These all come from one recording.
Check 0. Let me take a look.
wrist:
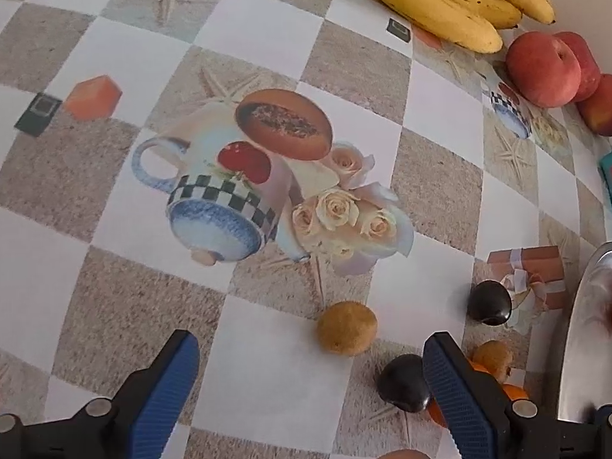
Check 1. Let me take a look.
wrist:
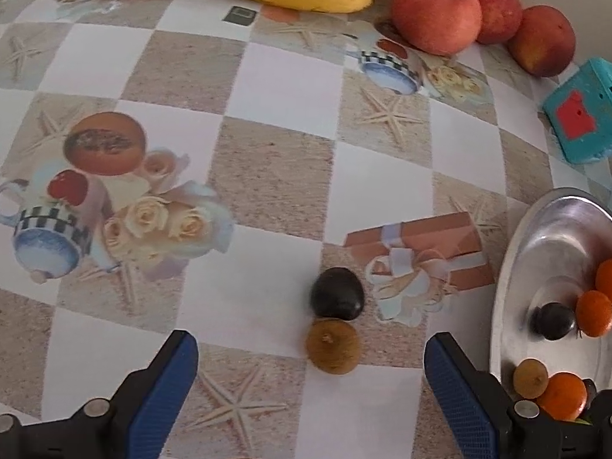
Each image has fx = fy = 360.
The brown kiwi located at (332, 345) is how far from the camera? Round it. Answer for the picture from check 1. 0.16 m
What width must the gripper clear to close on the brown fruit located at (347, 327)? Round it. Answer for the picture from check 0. 0.03 m
